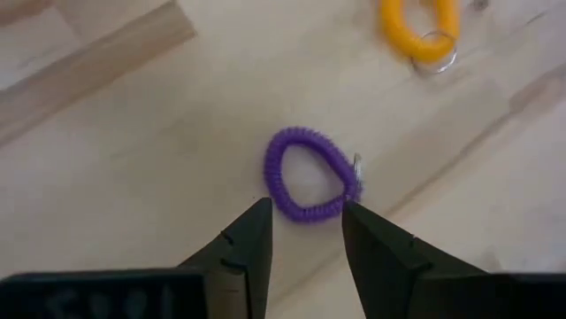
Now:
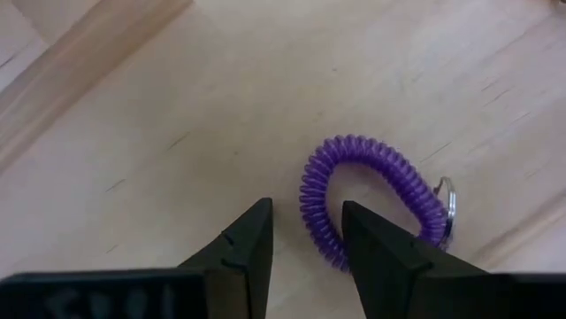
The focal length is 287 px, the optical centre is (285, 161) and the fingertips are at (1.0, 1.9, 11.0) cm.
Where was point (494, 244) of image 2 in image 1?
[400, 205]
